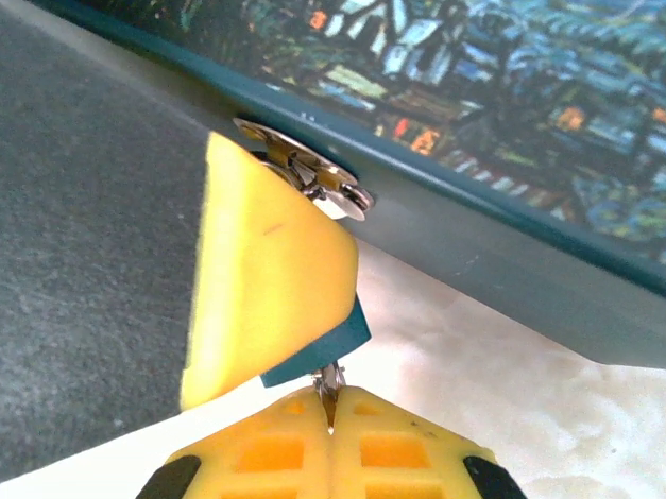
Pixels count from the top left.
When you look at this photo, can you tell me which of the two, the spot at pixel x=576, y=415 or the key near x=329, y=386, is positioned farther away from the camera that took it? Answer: spot at pixel x=576, y=415
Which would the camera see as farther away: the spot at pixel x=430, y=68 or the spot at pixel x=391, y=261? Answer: spot at pixel x=391, y=261
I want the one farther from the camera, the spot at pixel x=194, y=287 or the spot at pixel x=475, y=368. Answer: spot at pixel x=475, y=368
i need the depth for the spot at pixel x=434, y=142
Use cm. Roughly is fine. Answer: 6
